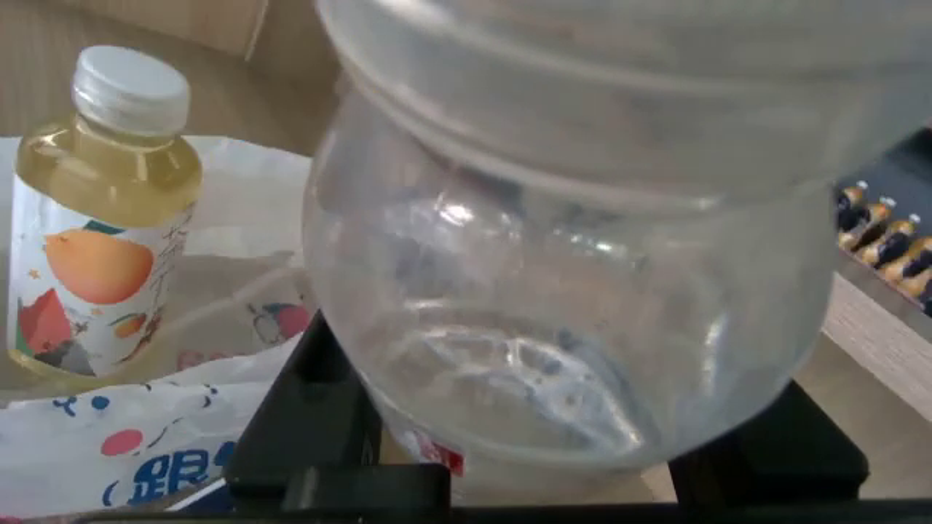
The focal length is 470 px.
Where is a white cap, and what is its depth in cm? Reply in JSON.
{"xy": [131, 93], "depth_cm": 18.0}
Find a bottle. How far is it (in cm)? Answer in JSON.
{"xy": [108, 166], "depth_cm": 18.9}
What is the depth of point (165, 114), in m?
0.191
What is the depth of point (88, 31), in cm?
53.9
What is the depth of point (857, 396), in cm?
28.9
